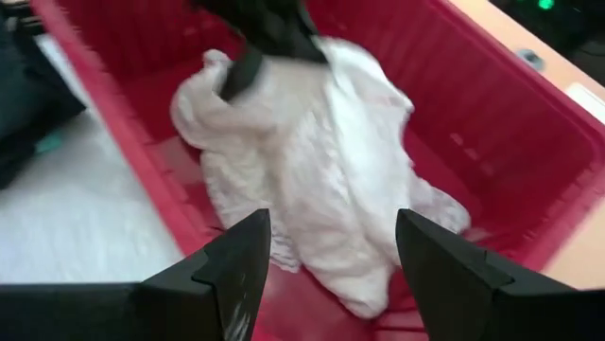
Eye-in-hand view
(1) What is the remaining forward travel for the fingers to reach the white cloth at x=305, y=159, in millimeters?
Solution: 290
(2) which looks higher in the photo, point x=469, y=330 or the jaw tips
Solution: the jaw tips
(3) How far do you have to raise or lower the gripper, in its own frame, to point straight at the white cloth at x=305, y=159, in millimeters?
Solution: down: 71
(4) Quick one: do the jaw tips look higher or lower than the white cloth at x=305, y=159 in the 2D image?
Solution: lower
